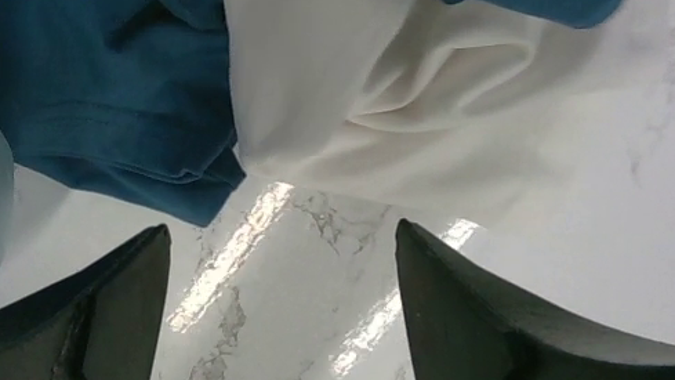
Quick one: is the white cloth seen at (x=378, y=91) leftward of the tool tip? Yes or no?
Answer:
No.
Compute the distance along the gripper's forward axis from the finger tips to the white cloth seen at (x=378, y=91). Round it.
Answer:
6 cm.
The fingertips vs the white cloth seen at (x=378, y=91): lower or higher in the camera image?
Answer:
Lower.
